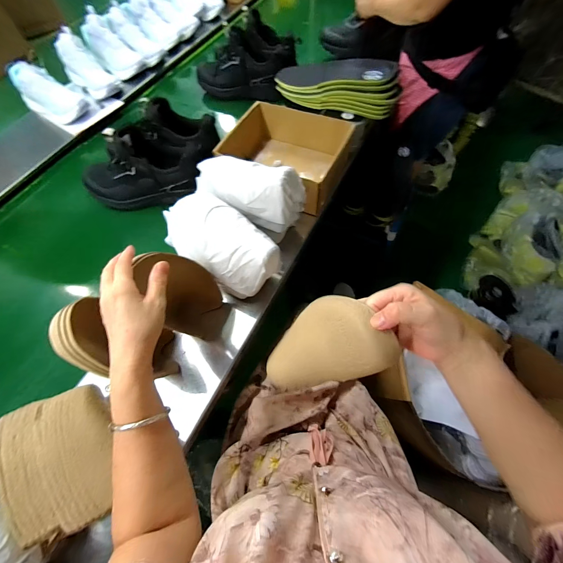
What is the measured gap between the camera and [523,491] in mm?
259

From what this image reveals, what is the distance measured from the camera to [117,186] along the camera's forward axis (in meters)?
0.639

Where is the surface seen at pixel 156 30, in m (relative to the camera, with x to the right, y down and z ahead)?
(-0.446, -0.897, 0.919)

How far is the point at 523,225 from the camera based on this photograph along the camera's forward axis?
1.051m

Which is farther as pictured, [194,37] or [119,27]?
[194,37]

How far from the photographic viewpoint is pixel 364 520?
0.813ft

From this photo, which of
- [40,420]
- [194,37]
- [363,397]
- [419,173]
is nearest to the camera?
[40,420]

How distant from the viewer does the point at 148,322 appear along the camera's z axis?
0.295 m

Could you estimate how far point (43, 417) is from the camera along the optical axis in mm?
351

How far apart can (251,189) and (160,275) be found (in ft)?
0.725

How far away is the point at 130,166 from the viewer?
583 mm

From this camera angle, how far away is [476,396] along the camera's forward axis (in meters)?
0.272

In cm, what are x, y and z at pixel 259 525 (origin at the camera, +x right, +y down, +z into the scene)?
(-2.0, 22.3, 23.6)

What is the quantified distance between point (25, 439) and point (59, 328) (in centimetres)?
16.6

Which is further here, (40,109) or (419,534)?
(40,109)

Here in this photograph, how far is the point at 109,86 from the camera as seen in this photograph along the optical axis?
0.817 meters

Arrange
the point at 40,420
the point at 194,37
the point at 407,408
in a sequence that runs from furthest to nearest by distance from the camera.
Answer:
the point at 194,37
the point at 407,408
the point at 40,420

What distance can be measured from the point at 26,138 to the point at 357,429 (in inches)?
49.86

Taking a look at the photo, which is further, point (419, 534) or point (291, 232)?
point (291, 232)

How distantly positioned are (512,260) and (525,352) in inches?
18.49

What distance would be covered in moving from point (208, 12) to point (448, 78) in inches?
36.37

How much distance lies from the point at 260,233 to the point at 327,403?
0.387 meters

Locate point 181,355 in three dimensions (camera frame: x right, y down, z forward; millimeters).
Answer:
(-186, 138, 479)
